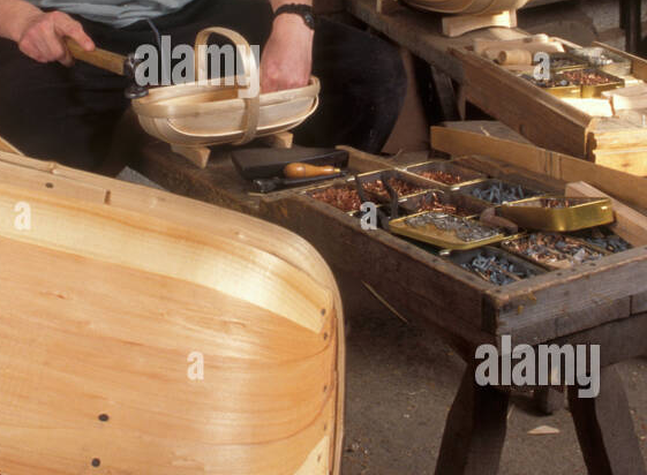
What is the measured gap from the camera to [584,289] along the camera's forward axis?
1783 millimetres

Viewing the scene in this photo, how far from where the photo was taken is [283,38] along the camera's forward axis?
275cm

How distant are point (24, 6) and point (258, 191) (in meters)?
0.93

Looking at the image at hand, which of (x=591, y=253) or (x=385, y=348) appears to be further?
(x=385, y=348)

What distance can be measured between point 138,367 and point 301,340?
0.21 meters

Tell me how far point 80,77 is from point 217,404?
66.4 inches

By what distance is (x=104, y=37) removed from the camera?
2.95 meters

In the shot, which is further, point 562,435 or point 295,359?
point 562,435

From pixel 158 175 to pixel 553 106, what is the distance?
1007 mm

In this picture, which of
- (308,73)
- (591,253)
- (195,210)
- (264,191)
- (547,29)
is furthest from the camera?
(547,29)

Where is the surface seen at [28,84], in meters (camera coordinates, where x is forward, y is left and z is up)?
(2.83, 0.81, 0.41)

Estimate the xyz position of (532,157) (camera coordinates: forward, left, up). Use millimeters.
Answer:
(2405, -454, 180)

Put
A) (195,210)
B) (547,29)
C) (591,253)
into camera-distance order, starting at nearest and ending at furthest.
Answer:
(195,210) < (591,253) < (547,29)

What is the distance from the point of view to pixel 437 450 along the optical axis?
8.74 feet

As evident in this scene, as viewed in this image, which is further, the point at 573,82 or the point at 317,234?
the point at 573,82

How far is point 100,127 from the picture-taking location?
2882 millimetres

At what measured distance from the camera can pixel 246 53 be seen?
2331 mm

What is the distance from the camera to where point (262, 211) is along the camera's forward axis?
2.23 meters

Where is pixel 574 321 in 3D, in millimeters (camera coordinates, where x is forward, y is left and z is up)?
(1772, -393, -128)

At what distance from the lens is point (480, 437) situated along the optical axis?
194 centimetres

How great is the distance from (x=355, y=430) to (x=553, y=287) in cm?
108

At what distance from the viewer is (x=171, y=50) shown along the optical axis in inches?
117

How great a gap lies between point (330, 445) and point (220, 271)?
12.4 inches
